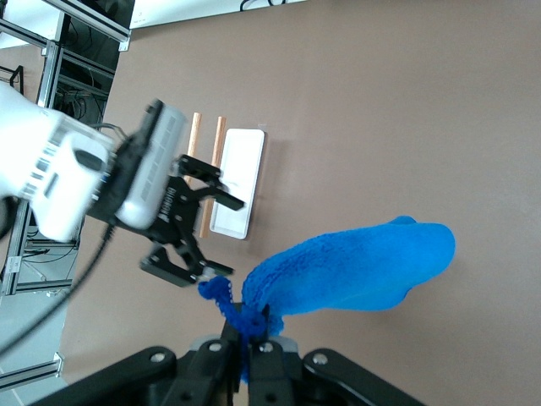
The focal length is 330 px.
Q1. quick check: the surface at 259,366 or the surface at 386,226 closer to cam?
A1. the surface at 259,366

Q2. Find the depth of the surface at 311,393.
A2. 10.7 cm

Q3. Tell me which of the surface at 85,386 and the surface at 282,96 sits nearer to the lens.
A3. the surface at 85,386

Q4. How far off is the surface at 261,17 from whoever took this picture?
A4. 75.0 cm

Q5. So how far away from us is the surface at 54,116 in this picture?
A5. 30.3 cm

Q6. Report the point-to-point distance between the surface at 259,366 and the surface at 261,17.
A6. 80.6 cm

